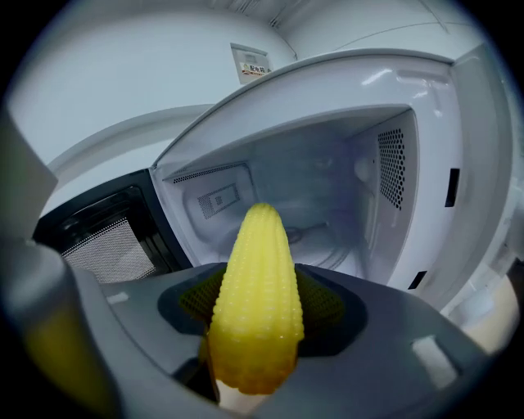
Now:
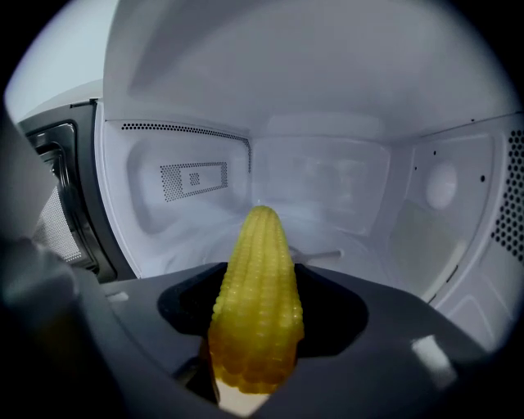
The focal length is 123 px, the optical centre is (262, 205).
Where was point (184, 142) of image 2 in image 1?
[207, 179]
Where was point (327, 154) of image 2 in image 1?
[304, 158]
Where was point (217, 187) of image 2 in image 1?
[233, 202]
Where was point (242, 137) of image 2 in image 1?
[241, 163]
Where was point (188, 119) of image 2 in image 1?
[207, 164]
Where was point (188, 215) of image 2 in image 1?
[221, 225]
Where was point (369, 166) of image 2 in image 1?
[335, 158]
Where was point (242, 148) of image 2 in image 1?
[243, 170]
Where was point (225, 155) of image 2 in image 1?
[233, 179]
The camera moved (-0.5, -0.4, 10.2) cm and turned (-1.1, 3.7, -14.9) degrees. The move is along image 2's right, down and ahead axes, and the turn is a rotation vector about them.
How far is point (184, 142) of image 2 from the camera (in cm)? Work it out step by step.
Match in image 1: (207, 179)
Lens distortion: too large to triangulate
Estimated depth: about 15.6 cm
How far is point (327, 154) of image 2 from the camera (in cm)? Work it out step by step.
Match in image 1: (304, 158)
Lens distortion: too large to triangulate
Estimated depth: about 21.2 cm
